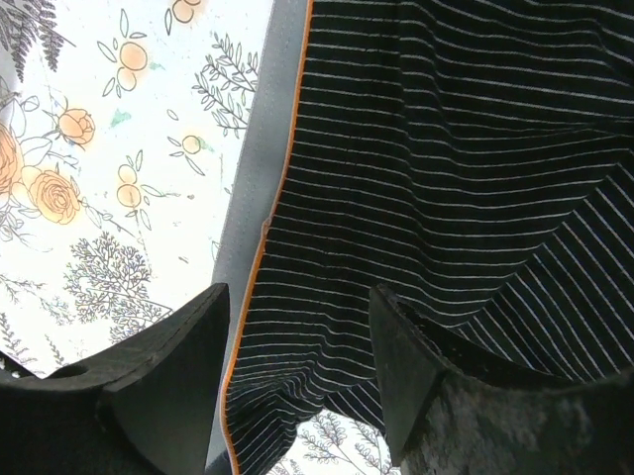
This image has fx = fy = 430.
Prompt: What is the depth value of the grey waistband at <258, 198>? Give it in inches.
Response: Roughly 7.0 in.

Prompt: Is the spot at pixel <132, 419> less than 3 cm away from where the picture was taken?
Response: No.

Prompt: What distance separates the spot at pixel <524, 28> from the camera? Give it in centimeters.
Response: It's roughly 13.6 cm from the lens.

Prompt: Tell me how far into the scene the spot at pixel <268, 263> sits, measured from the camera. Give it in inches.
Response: Around 6.9 in.

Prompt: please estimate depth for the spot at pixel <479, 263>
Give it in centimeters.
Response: Maybe 15.2 cm.

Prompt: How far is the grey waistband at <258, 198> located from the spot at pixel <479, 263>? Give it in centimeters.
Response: Best guess: 8.9 cm.

